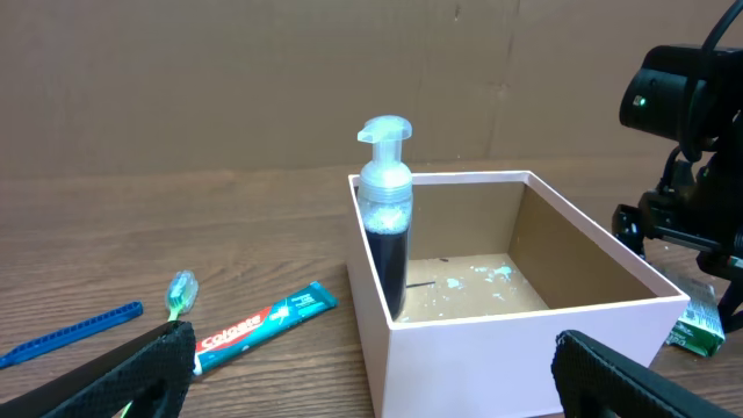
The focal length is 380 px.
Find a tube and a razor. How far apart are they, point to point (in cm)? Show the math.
Tube: at (267, 328), depth: about 29.8 cm
Razor: at (69, 331), depth: about 29.5 cm
Difference in the image plane: about 15.7 cm
Depth difference = 29.8 - 29.5 = 0.3 cm
Distance = sqrt(difference in the image plane^2 + depth difference^2) = sqrt(15.7^2 + 0.3^2) = 15.7 cm
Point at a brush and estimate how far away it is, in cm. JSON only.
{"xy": [179, 289], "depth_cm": 32.4}
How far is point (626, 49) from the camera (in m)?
0.631
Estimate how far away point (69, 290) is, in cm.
34.5
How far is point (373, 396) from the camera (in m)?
0.256
